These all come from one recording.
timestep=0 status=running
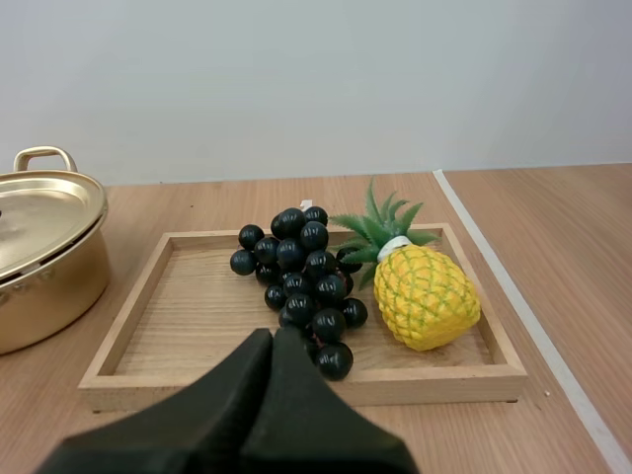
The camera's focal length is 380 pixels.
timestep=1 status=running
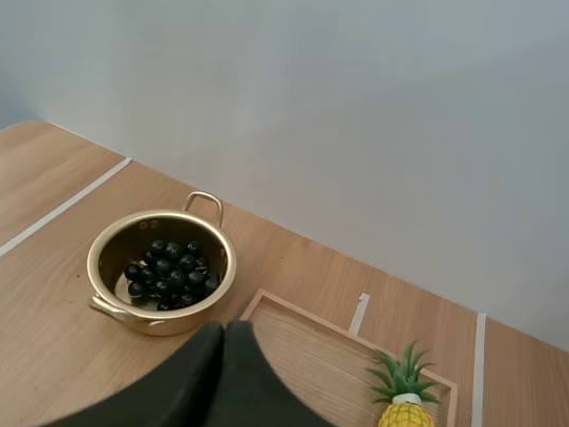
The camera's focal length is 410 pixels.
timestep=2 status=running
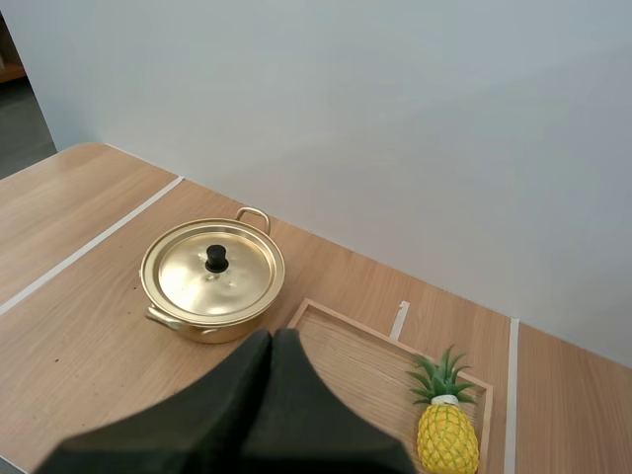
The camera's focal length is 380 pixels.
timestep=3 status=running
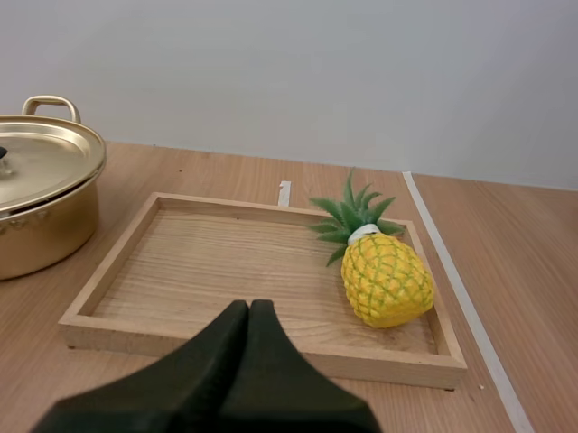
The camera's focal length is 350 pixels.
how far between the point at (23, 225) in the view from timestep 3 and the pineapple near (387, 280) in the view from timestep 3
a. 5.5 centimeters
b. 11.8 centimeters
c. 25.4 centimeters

c

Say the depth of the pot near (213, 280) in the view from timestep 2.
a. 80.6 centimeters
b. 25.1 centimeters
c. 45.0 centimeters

c

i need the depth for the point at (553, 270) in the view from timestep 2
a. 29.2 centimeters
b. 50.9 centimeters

b

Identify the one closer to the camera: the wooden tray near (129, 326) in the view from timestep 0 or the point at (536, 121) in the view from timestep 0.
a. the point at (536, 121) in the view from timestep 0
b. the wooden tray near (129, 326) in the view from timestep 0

b

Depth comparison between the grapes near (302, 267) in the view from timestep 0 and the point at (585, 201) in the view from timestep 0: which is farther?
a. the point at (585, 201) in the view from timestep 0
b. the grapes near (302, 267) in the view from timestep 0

a

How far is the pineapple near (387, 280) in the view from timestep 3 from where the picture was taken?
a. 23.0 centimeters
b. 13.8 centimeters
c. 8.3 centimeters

a

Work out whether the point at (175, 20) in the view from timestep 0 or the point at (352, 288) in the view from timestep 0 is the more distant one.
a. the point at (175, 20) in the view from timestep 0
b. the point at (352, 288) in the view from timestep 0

a

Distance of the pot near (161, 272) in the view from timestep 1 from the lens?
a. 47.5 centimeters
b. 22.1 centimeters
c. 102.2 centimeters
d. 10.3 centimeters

a

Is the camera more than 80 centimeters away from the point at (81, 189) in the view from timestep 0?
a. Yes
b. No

b

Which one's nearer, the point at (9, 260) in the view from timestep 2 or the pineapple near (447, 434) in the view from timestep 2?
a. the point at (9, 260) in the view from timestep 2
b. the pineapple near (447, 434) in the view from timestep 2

b

